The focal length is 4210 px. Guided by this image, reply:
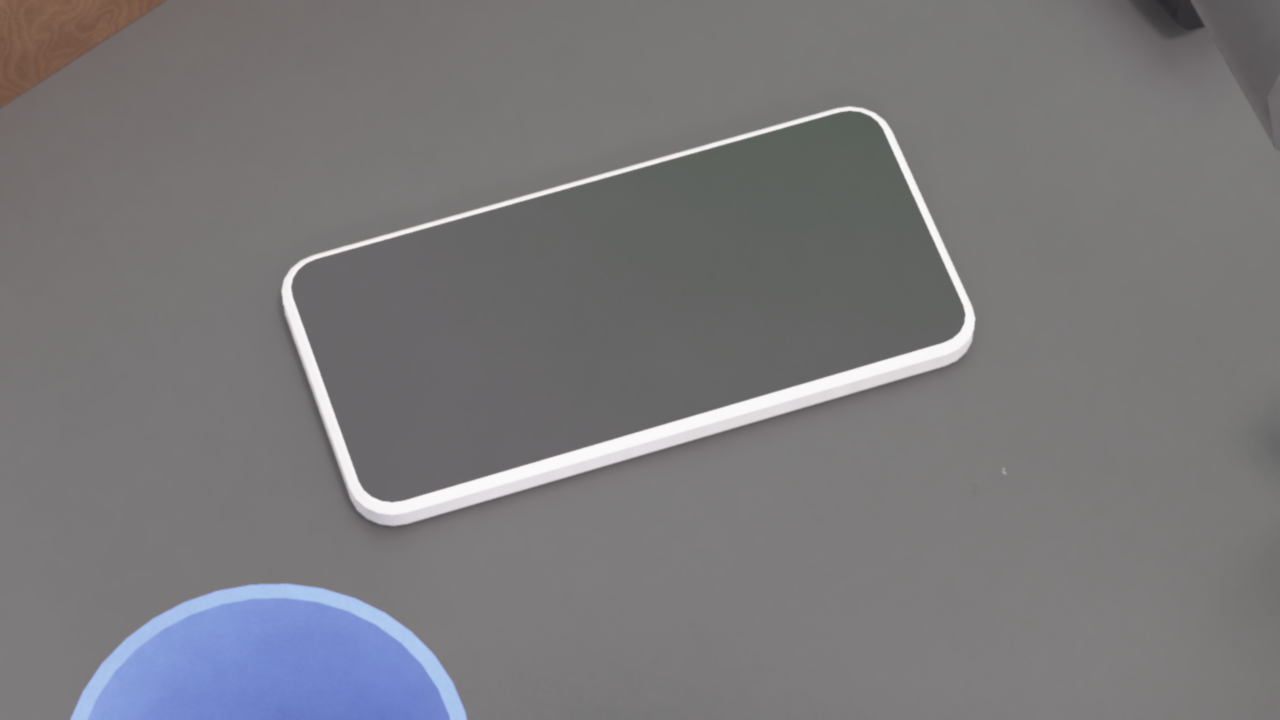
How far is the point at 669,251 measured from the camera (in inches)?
37.66

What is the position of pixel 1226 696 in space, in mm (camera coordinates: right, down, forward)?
(126, 73, 907)

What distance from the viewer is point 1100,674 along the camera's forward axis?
91.0 centimetres

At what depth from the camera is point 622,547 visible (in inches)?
36.43

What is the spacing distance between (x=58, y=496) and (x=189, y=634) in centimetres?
13.5

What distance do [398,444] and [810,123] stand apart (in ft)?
0.417

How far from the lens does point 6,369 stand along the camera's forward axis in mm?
948

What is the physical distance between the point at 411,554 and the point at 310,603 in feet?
0.399

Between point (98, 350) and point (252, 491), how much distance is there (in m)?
0.052

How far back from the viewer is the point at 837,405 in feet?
3.101

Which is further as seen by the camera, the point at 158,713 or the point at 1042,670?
the point at 1042,670

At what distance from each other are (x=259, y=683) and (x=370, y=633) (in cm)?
3.4

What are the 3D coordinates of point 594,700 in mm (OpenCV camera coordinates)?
(-10, 73, 906)

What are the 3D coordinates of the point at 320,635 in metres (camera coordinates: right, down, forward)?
(-0.062, 0.053, 0.811)

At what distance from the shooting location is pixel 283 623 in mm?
809

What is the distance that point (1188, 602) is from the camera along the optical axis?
919mm

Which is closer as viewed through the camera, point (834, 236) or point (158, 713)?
point (158, 713)

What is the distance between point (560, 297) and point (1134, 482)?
0.443 ft

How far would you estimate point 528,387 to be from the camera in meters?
0.937

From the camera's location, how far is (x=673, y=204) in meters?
0.963
